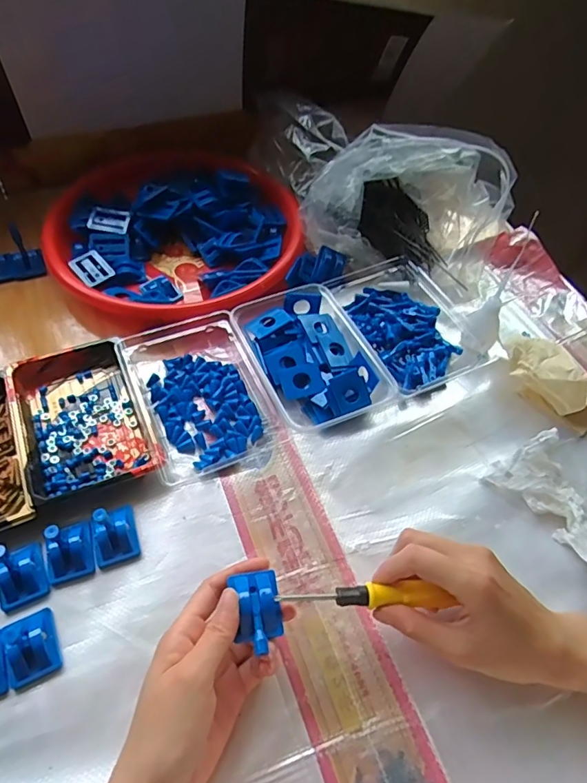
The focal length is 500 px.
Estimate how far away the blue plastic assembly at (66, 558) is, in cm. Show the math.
Endpoints: (54, 524), (62, 584)
True size ≈ 4.6 cm
Size in the image = √((62 - 54)² + (584 - 524)²) = 61 px
Distance = focal length · true size / size in the image = 500 · 4.6 / 61 = 37.7 cm
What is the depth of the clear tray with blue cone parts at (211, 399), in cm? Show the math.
Endpoints: (184, 322), (241, 471)
True size ≈ 15.3 cm
Size in the image = √((241 - 184)² + (471 - 322)²) = 160 px
Distance = focal length · true size / size in the image = 500 · 15.3 / 160 = 47.8 cm
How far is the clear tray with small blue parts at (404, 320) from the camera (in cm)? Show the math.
Endpoints: (389, 260), (467, 371)
True size ≈ 14.8 cm
Size in the image = √((467 - 389)² + (371 - 260)²) = 136 px
Distance = focal length · true size / size in the image = 500 · 14.8 / 136 = 54.4 cm
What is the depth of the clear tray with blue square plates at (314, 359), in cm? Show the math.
Endpoints: (270, 296), (351, 419)
True size ≈ 14.9 cm
Size in the image = √((351 - 270)² + (419 - 296)²) = 147 px
Distance = focal length · true size / size in the image = 500 · 14.9 / 147 = 50.7 cm
